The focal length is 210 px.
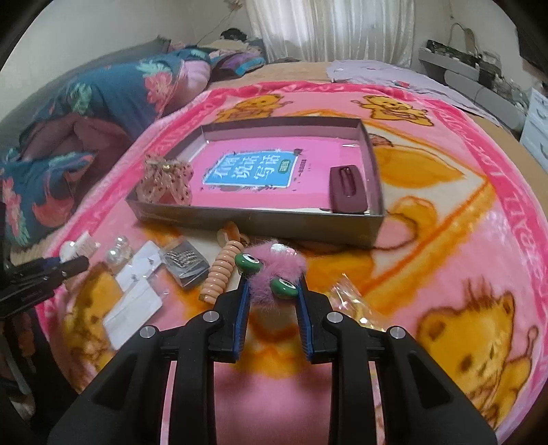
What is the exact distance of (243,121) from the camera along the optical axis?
347mm

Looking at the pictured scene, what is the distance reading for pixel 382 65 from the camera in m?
0.99

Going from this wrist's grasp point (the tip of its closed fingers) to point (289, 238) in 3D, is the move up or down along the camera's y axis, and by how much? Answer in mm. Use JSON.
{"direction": "up", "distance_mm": 24}

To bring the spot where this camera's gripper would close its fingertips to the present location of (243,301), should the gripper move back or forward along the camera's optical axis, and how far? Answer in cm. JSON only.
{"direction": "back", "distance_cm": 4.0}

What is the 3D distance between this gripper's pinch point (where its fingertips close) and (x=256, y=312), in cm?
3.9

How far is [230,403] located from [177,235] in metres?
0.18

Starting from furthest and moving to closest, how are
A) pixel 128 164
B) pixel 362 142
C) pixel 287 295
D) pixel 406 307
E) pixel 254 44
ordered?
1. pixel 254 44
2. pixel 128 164
3. pixel 362 142
4. pixel 406 307
5. pixel 287 295

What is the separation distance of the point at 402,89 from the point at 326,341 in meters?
0.83

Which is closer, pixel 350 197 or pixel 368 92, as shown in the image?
pixel 350 197

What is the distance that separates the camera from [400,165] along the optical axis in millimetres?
250

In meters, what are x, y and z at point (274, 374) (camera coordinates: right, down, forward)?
(0.002, 0.102, 0.117)

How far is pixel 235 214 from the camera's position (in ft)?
0.60

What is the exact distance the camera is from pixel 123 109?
0.39 m

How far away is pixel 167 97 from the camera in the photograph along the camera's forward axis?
19.41 inches

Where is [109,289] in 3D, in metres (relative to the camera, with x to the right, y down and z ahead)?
(-0.186, 0.074, 0.178)

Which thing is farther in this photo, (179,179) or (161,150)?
(161,150)

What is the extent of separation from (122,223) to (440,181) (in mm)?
470

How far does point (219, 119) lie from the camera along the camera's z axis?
47.5cm

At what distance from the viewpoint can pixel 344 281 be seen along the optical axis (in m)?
0.15

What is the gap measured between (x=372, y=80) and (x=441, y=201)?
65.8 centimetres

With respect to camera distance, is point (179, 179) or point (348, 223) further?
point (179, 179)

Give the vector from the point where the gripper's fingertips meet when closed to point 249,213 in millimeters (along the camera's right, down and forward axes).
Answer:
(-20, -46, 49)

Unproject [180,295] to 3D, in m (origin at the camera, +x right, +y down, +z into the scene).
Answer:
(-0.082, 0.063, 0.168)

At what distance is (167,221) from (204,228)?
0.175 feet

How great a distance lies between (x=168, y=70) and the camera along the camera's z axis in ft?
1.57

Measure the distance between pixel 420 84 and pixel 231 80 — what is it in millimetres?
1020

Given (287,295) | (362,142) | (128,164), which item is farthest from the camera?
(128,164)
